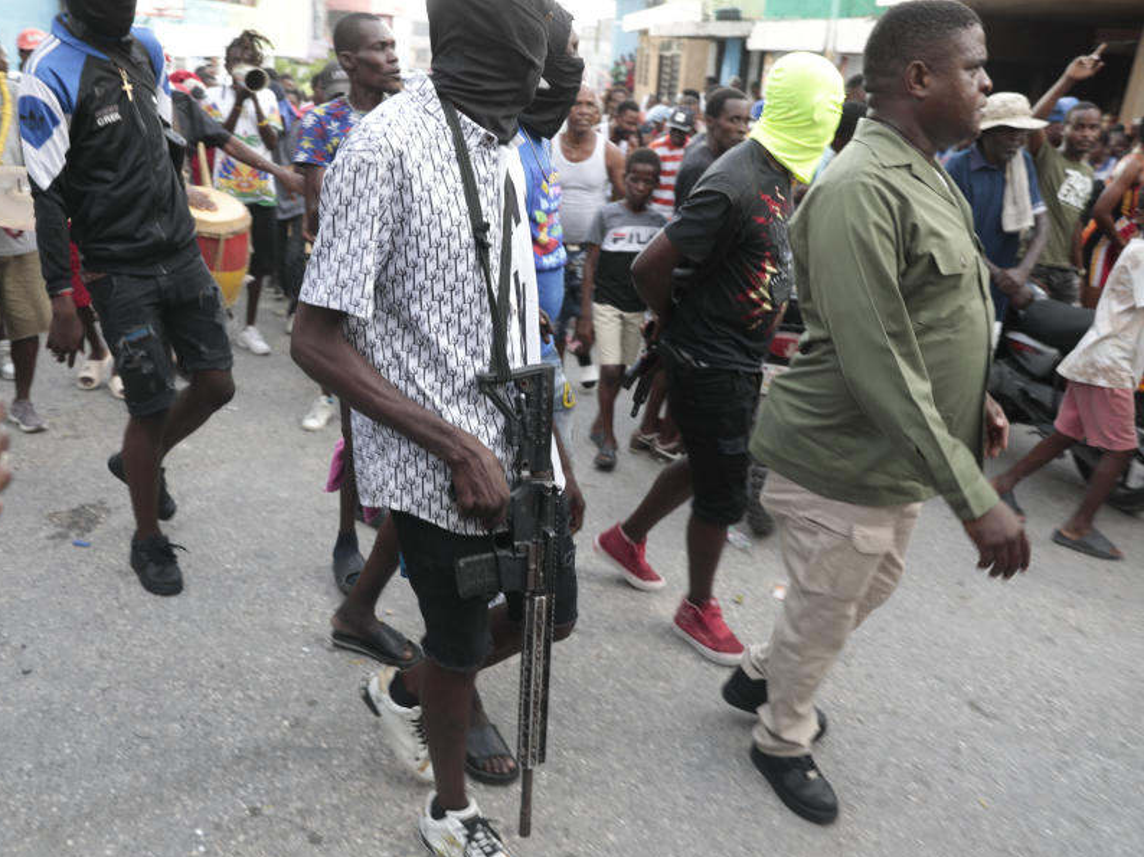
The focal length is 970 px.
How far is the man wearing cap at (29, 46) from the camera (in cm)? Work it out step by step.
Endpoints: (45, 31), (17, 69)
Physical size ≈ 40.6 cm
Apparent size = √((45 − 17)² + (69 − 31)²) = 47 px
Depth = focal length × physical size ÷ apparent size = 970 × 40.6 ÷ 47 = 837.9 cm
